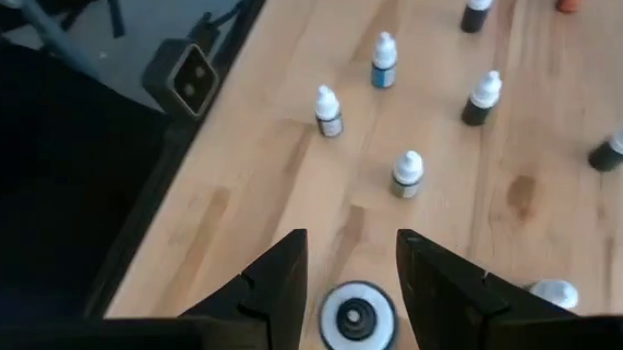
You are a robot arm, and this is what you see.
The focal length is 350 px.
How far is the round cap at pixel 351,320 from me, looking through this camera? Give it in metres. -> 0.21m.
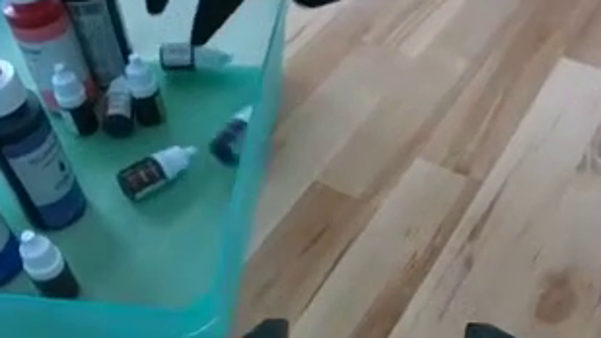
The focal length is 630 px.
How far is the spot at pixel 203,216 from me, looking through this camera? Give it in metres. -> 0.37m.
